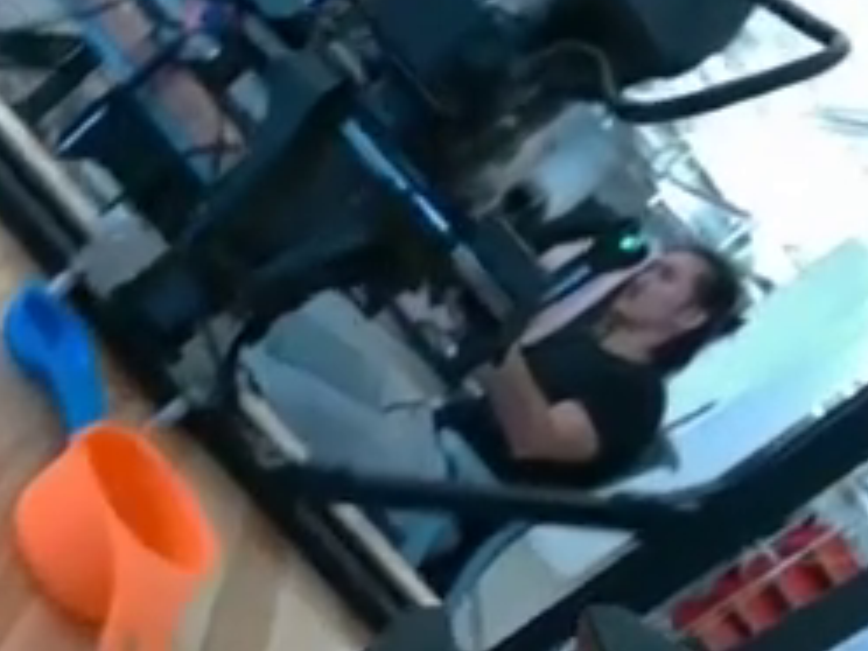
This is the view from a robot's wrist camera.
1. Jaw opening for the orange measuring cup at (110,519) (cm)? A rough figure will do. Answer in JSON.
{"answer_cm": 9}
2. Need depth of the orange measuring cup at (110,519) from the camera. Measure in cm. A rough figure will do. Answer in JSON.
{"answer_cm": 48}
